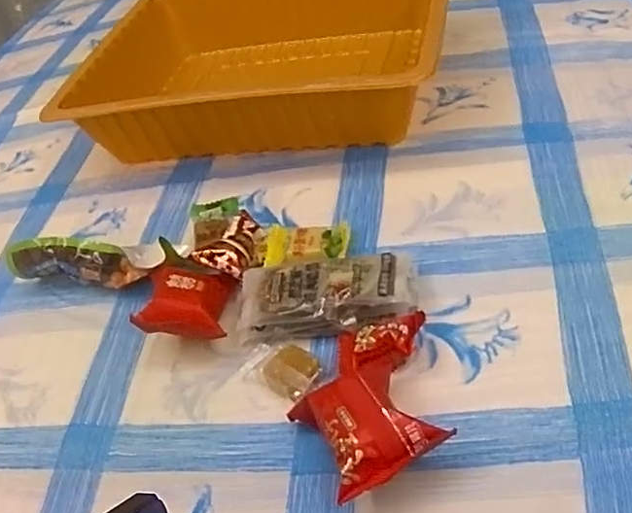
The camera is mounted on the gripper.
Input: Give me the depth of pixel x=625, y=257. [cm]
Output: 33.8 centimeters.
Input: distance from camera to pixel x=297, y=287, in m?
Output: 0.343 meters.
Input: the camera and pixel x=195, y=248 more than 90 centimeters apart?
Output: No.
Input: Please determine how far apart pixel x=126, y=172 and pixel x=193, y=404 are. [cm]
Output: 23.3 centimeters.
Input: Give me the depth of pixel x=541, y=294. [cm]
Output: 33.2 centimeters.
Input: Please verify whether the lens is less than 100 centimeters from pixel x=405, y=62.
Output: Yes.
